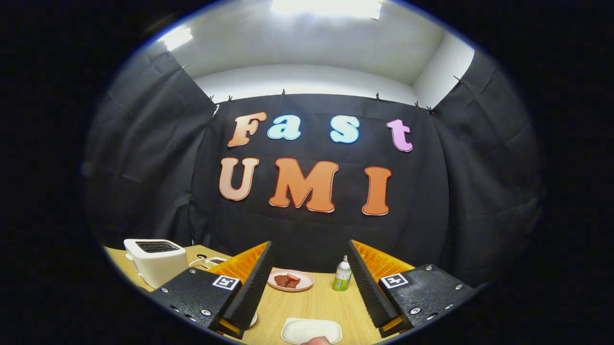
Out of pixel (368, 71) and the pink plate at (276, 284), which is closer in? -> The pink plate at (276, 284).
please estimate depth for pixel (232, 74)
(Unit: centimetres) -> 182 cm.
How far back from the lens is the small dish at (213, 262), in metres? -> 0.52 m.
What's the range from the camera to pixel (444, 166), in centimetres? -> 86 cm.
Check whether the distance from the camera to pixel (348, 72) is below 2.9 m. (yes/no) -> Yes.
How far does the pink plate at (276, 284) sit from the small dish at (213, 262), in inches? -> 13 in.
